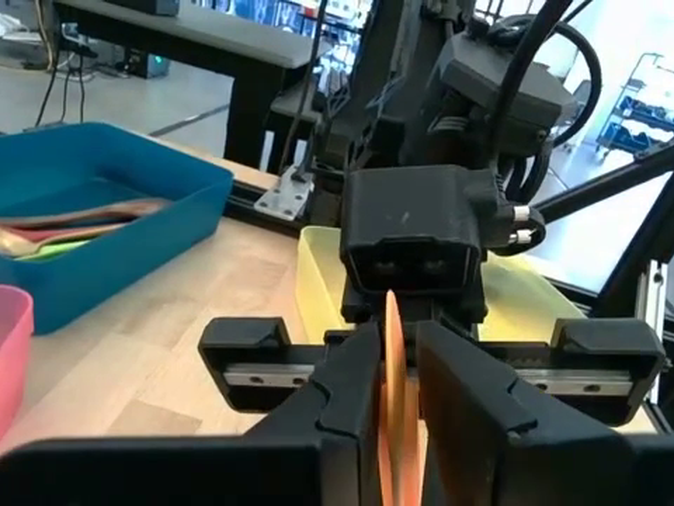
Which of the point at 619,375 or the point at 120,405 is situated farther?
the point at 120,405

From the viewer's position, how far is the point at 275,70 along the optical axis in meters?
0.83

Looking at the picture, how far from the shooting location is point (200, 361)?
339 millimetres

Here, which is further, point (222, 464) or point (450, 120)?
point (450, 120)

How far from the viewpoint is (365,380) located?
7.4cm

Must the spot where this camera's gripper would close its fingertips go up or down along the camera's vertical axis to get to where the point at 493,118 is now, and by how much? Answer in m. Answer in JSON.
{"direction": "up", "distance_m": 0.077}

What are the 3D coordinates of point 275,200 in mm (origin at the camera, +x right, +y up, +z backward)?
(-75, 65, -568)

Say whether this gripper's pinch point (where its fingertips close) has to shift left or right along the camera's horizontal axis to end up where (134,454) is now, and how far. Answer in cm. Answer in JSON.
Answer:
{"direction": "left", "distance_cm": 3.0}

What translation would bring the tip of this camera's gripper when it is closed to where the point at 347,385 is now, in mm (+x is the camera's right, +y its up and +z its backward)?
(-12, -1, 36)

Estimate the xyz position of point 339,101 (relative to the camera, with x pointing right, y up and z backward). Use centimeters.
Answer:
(0.3, 15.5, -46.9)

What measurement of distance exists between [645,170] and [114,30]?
88.0cm

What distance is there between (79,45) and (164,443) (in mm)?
1097

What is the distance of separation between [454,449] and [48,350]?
323 millimetres

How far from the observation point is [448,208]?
154 mm

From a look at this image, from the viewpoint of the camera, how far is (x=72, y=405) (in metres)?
0.28

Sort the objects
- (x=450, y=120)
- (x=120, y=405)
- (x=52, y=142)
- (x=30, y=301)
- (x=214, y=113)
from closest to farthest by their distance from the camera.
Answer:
(x=450, y=120), (x=30, y=301), (x=120, y=405), (x=52, y=142), (x=214, y=113)

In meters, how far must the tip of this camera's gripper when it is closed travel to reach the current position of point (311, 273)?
0.27

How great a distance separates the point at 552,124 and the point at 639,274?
1.286ft

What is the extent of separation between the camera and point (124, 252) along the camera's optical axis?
14.14 inches

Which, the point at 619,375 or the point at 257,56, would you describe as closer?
the point at 619,375

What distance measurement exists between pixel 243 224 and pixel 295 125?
1.112ft

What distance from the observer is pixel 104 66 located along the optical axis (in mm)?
4217

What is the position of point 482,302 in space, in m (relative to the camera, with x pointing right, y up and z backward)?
(0.060, -0.020, -0.184)

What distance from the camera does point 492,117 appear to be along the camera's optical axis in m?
0.19

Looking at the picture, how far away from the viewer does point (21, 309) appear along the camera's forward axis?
0.850 ft

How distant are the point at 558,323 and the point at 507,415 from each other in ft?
0.42

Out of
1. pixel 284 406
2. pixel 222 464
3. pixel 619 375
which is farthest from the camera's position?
pixel 619 375
